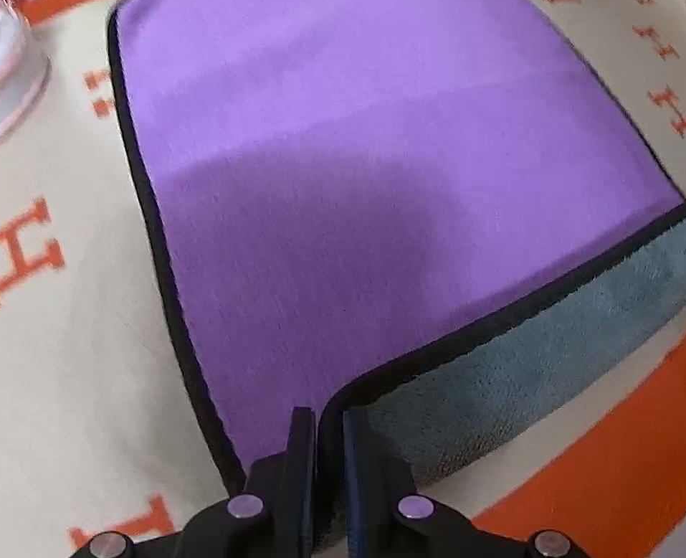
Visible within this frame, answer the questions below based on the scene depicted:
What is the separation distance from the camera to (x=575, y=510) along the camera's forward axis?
15.0 centimetres

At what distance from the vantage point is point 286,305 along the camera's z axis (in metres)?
0.166

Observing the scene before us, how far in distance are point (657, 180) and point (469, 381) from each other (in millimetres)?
196

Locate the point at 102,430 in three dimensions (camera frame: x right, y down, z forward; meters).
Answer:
(-0.092, 0.057, 0.145)

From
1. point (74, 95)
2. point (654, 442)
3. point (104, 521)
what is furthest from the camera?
point (74, 95)

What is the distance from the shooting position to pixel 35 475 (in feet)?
0.438

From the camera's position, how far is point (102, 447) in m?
0.142

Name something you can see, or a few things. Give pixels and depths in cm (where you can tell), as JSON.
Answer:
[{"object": "purple towel", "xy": [359, 125], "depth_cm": 20.1}, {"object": "broad orange band", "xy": [645, 420]}]

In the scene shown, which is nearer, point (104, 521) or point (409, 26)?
point (104, 521)

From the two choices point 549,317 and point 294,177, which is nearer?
point 549,317

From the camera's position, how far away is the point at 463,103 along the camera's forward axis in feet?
0.704

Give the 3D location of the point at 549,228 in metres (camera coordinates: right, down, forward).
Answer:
(0.098, -0.025, 0.192)

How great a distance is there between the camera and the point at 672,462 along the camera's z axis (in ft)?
0.524

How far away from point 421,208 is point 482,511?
0.418 ft

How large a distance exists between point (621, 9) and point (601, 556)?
0.456m

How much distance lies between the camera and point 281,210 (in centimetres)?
18.0

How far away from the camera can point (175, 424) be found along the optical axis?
5.88 inches

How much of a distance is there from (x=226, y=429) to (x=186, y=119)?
0.468ft
